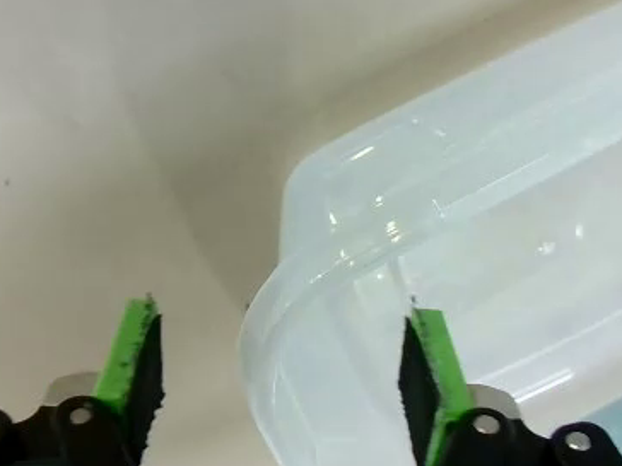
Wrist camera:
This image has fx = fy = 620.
distance from camera to the spot at (212,330) = 24 centimeters
distance from camera to the spot at (405,461) = 29 centimeters
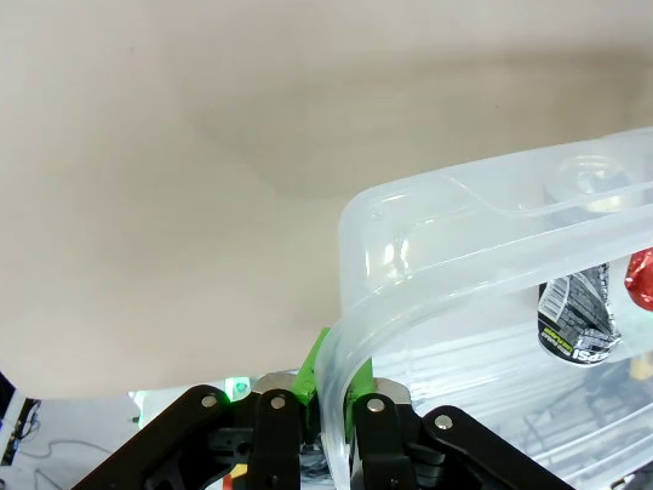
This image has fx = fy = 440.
distance from camera to the spot at (72,17) = 24 centimeters
distance from camera to the spot at (281,394) = 12 centimeters
